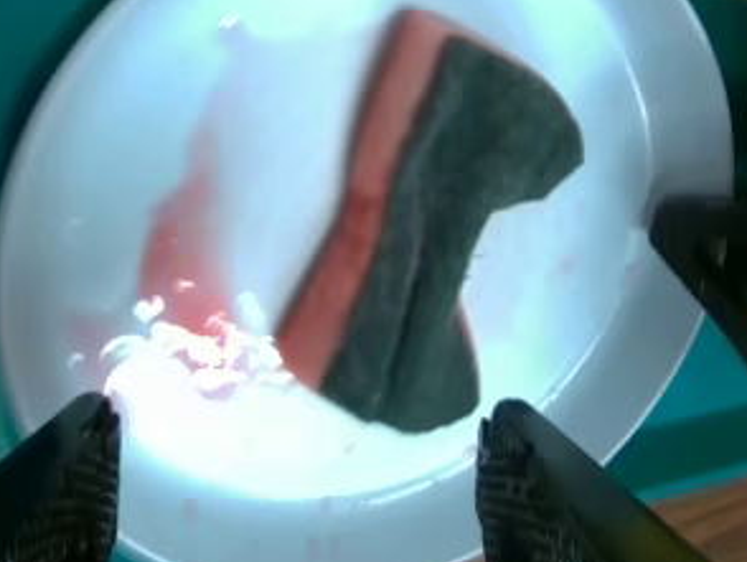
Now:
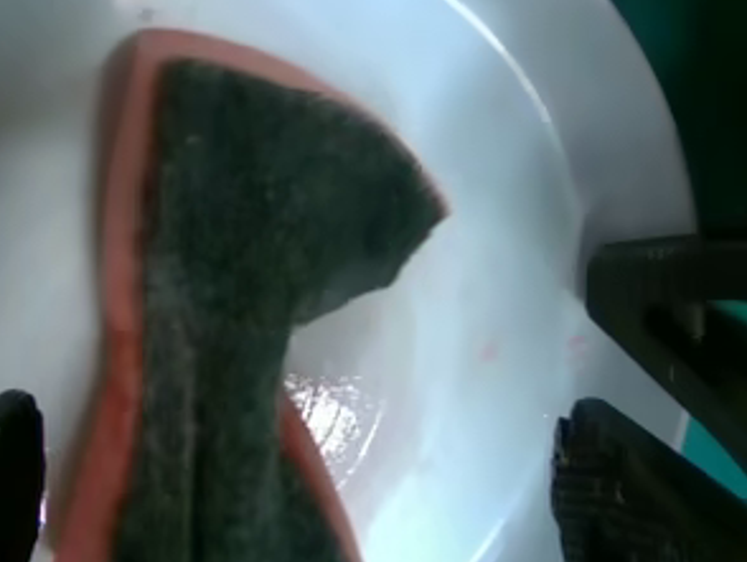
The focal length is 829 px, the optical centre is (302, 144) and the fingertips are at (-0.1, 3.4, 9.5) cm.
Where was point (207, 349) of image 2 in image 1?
[435, 217]
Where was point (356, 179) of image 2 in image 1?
[548, 129]
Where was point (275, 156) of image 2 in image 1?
[501, 106]
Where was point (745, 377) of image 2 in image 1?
out of view
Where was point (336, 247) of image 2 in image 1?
[526, 168]
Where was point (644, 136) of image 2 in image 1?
[709, 134]
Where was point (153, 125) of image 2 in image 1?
[434, 74]
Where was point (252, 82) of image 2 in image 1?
[497, 59]
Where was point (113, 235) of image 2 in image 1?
[374, 136]
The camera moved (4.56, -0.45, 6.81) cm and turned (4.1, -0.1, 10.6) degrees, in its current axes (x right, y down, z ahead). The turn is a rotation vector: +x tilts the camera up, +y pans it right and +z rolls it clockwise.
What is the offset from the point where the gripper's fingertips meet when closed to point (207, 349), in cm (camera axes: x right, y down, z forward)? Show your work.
Match in image 1: (435, 217)
Lens distortion: small
Corrected for the turn = (435, 217) rotated by (-4.1, 0.1, -10.6) degrees = (454, 251)
Shift in x = 454 - 207 = 247 px
Pixels from centre = 454 - 302 = 152 px
Depth = (focal length * move right - pixels from centre * move ahead) / shift = (829 * 4.56 - 152 * 6.81) / 247 = (3780.24 - 1035.12) / 247 = 2745.12 / 247 = 11.1 cm
Right of the camera = (x - centre x) * depth / focal length = (207 - 302) * 11.1 / 829 = -1.3 cm
Down from the camera = (y - centre y) * depth / focal length = (349 - 144) * 11.1 / 829 = 2.7 cm
Offset = (right, down, depth) - fingertips = (-1.3, 2.7, 11.1) - (-0.1, 3.4, 9.5) = (-1.2, -0.7, 1.6) cm
Between the fingers? no
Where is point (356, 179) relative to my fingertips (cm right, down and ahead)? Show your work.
Match in image 1: (548, 129)
Lens distortion: small
Corrected for the turn = (548, 129) rotated by (-4.1, 0.1, -10.6) degrees = (548, 143)
Shift in x = 548 - 356 = 192 px
Pixels from centre = 548 - 302 = 246 px
Depth = (focal length * move right - pixels from centre * move ahead) / shift = (829 * 4.56 - 246 * 6.81) / 192 = (3780.24 - 1675.26) / 192 = 2104.98 / 192 = 11.0 cm
Right of the camera = (x - centre x) * depth / focal length = (356 - 302) * 11.0 / 829 = 0.7 cm
Down from the camera = (y - centre y) * depth / focal length = (179 - 144) * 11.0 / 829 = 0.5 cm
Offset = (right, down, depth) - fingertips = (0.7, 0.5, 11.0) - (-0.1, 3.4, 9.5) = (0.8, -2.9, 1.5) cm
Between the fingers? no
